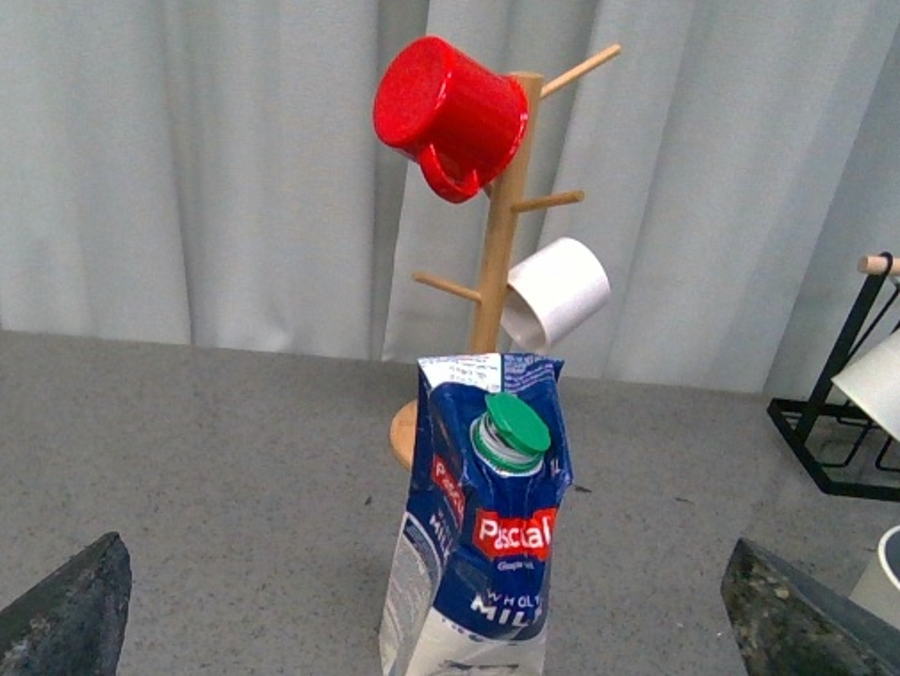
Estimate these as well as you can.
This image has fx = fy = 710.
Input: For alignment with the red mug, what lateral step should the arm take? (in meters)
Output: 0.042 meters right
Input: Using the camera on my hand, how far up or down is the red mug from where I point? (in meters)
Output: 0.022 meters up
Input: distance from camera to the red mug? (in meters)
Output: 0.404 meters
